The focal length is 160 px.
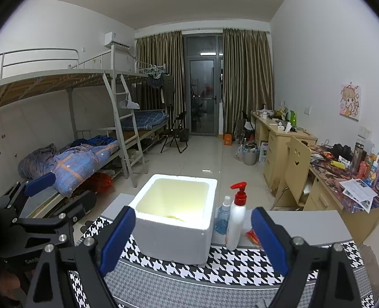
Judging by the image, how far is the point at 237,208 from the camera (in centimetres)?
32.8

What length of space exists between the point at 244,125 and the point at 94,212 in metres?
2.921

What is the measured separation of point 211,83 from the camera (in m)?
3.599

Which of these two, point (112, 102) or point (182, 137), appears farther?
point (182, 137)

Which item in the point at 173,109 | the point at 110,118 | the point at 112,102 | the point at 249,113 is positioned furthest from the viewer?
the point at 173,109

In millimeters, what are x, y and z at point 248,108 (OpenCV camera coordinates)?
(1357, -1066, 3433)

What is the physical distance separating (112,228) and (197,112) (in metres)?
4.010

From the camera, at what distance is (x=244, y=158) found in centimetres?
248.7

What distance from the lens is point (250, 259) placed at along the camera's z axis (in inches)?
12.83

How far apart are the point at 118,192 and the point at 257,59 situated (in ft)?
12.454

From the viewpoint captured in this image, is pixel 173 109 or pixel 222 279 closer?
pixel 222 279

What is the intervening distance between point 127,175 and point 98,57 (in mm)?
2365

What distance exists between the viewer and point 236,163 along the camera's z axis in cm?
257.4

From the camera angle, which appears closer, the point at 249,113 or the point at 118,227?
the point at 118,227

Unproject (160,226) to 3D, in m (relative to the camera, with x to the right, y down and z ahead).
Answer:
(-0.054, 0.135, 0.276)

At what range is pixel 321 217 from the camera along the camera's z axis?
1.347 feet

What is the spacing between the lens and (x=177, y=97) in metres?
3.670

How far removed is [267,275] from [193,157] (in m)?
2.565

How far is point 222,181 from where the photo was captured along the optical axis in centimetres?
206.8

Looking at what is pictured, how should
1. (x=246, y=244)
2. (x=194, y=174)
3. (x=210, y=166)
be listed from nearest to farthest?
(x=246, y=244), (x=194, y=174), (x=210, y=166)

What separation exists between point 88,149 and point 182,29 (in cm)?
351.8

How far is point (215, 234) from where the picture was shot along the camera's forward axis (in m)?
0.424

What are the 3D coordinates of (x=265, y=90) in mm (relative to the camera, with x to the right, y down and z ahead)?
(1739, -1488, 3188)
